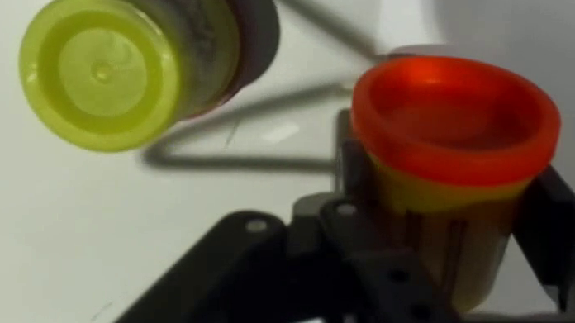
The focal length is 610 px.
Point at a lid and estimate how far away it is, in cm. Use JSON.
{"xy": [456, 121], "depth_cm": 16.9}
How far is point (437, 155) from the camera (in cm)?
14.0
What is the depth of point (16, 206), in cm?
20.7
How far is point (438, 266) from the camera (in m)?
0.15
